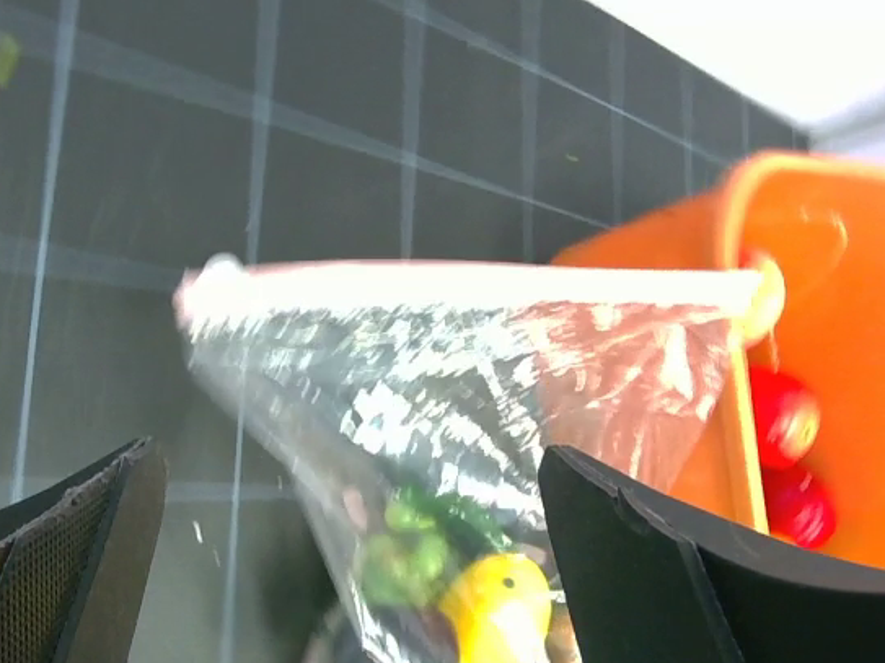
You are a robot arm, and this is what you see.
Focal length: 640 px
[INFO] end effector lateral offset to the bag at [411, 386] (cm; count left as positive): -2.7
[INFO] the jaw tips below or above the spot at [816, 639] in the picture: above
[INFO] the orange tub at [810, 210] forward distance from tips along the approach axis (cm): 27.8
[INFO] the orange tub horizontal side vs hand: right
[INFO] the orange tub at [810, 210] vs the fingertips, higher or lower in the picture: higher
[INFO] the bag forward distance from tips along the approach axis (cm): 12.8
